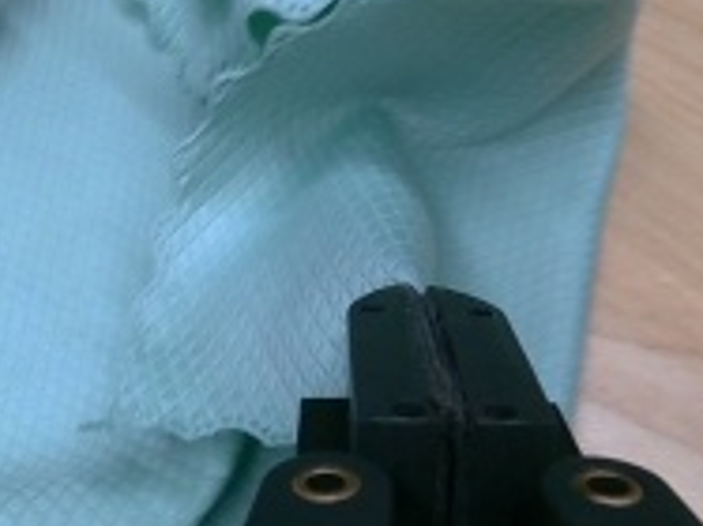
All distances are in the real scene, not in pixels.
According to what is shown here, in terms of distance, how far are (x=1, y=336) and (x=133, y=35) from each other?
0.080m

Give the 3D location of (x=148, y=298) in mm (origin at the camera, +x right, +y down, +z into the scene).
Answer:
(-35, 6, 143)

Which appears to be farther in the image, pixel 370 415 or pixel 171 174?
pixel 171 174

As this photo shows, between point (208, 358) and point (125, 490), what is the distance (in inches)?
0.86

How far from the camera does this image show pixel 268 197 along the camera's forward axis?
5.60 inches

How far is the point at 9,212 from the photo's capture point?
16.4 cm

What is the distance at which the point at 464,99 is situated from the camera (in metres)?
0.157

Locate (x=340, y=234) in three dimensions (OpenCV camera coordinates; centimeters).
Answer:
(-0.2, -0.4, 13.0)

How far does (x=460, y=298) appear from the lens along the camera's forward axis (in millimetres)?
106

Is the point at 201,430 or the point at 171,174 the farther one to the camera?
the point at 171,174

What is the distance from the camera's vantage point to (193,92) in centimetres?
17.9

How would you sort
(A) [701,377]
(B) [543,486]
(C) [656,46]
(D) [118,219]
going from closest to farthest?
(B) [543,486] → (A) [701,377] → (D) [118,219] → (C) [656,46]

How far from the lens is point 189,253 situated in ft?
0.457

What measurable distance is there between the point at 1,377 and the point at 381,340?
0.083m

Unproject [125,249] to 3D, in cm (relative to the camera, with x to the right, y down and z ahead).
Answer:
(-4.3, -0.2, 15.8)

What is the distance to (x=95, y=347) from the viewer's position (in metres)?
0.146

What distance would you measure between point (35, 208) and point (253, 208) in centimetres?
5.2

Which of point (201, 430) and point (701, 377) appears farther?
point (701, 377)

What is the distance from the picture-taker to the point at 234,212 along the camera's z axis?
14.2 cm

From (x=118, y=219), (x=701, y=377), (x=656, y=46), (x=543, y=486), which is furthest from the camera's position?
(x=656, y=46)

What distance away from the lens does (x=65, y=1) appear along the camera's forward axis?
19.9 centimetres

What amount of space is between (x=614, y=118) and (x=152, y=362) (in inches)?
4.14

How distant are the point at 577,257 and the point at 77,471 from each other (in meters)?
0.094
